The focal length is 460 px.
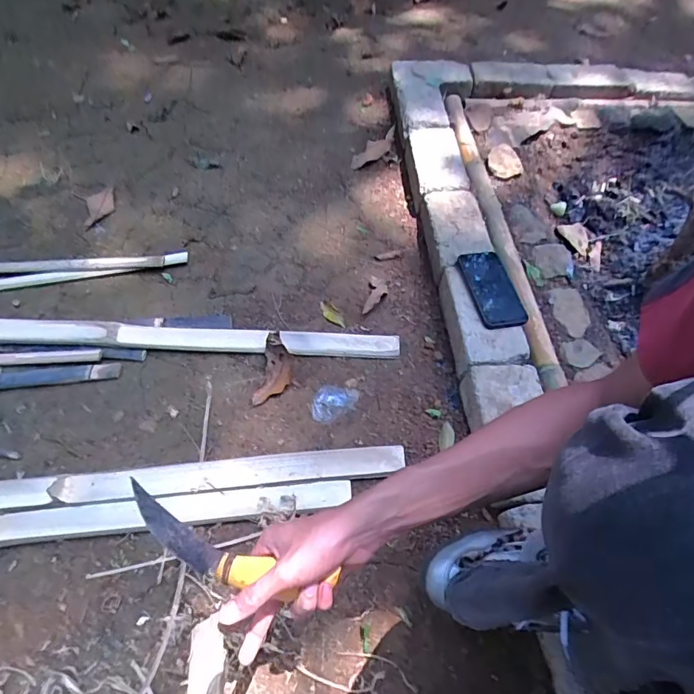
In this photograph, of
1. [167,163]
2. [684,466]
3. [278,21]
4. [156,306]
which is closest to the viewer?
[684,466]

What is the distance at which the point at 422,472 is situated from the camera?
39.7cm

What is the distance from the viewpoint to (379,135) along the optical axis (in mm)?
1200

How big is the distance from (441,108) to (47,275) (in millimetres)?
928

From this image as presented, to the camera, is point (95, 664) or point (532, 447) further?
point (95, 664)

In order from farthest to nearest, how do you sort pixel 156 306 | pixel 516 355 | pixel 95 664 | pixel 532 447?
pixel 156 306, pixel 516 355, pixel 95 664, pixel 532 447

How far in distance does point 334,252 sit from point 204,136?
19.82 inches

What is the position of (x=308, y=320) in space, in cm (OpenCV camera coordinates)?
(-7.1, -4.9, 85.0)

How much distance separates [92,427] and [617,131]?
1376mm

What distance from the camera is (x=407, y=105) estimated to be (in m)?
1.139

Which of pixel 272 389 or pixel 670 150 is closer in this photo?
pixel 272 389

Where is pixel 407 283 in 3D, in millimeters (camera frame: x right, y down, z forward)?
(122, -127, 914)

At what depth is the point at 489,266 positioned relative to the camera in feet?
2.657

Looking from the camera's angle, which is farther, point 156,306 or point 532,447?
point 156,306

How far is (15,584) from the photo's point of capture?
1.934 feet

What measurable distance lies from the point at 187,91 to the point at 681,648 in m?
1.473

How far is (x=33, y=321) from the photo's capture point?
2.566 feet

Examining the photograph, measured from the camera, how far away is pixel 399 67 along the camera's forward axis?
1.196m

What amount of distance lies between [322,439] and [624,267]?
2.727 feet

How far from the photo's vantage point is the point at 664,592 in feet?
0.504

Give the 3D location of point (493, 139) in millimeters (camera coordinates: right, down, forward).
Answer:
(352, -499, 1092)

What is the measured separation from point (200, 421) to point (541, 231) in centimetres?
76.8

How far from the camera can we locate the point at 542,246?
0.907 metres
